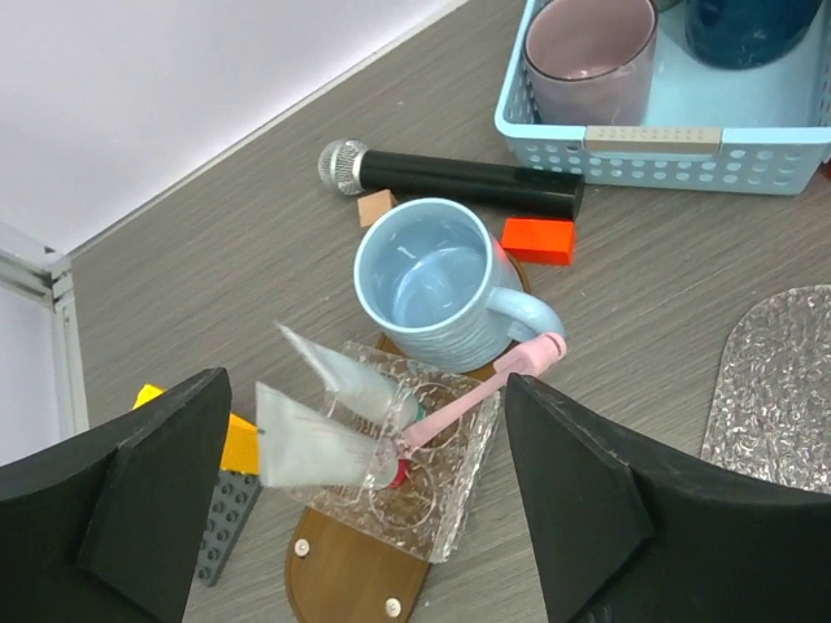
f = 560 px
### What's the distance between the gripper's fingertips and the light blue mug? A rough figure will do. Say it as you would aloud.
Two hundred eighty-two millimetres

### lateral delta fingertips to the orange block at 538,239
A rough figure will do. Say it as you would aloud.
Right one hundred twenty-six millimetres

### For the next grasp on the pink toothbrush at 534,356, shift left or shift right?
Right

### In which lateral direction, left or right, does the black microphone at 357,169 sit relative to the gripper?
Left

